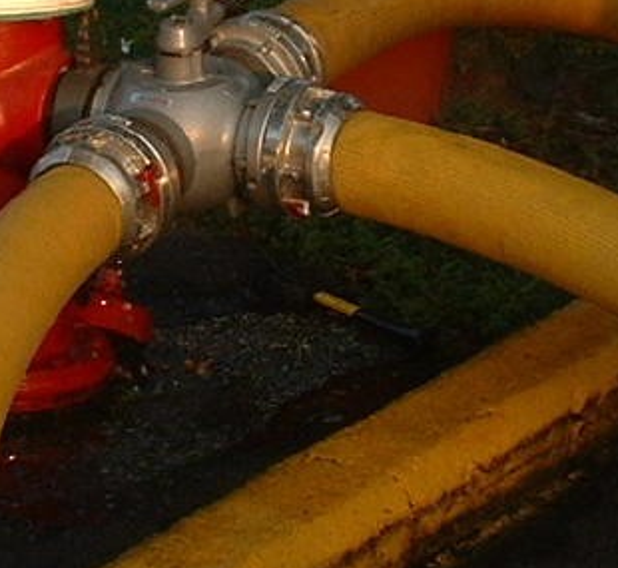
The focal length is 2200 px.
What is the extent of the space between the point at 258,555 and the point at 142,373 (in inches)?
30.9

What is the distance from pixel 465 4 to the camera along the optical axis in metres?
3.88

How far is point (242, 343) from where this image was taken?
12.4ft

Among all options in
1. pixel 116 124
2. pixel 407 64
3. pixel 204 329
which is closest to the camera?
pixel 116 124

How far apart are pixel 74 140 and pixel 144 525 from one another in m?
0.58

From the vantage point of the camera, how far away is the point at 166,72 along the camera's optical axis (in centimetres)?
312

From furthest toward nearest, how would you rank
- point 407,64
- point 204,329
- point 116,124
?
point 407,64 → point 204,329 → point 116,124

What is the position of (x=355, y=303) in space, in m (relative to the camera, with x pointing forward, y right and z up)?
(3.98, 0.08, -0.04)

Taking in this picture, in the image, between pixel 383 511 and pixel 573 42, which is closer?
pixel 383 511

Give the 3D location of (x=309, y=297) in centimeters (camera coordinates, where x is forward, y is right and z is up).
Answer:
(400, 0, -3)

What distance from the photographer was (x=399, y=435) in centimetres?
326

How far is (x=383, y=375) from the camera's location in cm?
370

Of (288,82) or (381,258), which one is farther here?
(381,258)

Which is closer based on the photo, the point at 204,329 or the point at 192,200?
the point at 192,200

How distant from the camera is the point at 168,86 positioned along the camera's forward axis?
3111mm

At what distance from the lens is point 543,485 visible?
3453 mm

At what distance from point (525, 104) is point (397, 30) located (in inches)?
53.2

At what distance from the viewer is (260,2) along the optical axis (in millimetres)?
5000

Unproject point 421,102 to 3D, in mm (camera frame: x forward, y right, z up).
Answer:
(4646, 238, 383)

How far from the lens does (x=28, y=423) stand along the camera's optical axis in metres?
3.41

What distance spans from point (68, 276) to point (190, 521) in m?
0.41

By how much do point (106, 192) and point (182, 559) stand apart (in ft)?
1.61

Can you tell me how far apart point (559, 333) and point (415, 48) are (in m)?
1.06
